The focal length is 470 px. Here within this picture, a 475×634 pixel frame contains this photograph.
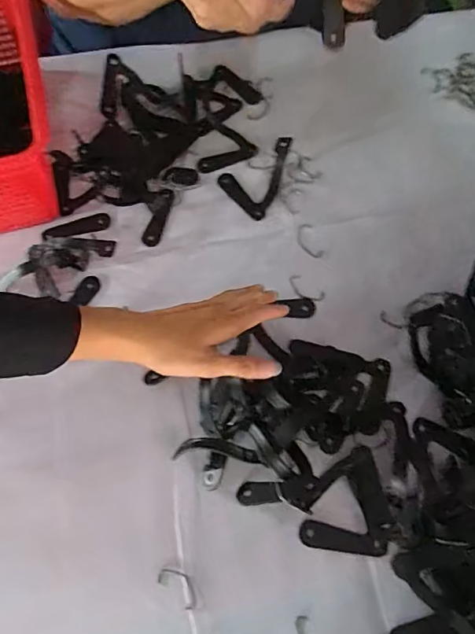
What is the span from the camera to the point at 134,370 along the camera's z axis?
1.470 feet

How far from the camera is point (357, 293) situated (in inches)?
19.32

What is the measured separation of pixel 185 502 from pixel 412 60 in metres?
0.605

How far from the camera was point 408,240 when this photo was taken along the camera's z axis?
50.8cm

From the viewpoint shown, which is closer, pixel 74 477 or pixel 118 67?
pixel 74 477

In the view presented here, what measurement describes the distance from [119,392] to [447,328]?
329 millimetres

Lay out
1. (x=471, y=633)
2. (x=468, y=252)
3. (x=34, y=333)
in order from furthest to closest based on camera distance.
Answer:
(x=468, y=252) → (x=471, y=633) → (x=34, y=333)

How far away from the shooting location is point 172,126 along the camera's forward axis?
563mm

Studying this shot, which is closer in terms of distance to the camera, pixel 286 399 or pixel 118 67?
pixel 286 399

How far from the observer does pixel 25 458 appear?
42.7 cm

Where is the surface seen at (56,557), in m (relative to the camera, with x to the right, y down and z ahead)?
(-0.156, 0.206, 0.400)

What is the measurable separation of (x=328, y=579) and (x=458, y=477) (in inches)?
5.66

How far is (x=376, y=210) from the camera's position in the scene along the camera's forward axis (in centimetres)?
52.3

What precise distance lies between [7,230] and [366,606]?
0.501 m

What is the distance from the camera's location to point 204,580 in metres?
0.388

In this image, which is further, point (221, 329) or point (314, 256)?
point (314, 256)

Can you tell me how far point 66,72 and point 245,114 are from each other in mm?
240

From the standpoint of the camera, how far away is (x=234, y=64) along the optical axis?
597 mm

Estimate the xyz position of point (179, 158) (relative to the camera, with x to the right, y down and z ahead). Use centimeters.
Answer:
(-6.7, -18.4, 54.2)

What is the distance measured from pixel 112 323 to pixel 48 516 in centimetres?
19.6

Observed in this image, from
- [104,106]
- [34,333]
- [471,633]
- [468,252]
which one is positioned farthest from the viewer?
[104,106]

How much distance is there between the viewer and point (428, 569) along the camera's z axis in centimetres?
38.6

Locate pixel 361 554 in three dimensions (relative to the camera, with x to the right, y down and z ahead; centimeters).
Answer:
(10.5, 20.1, 39.6)
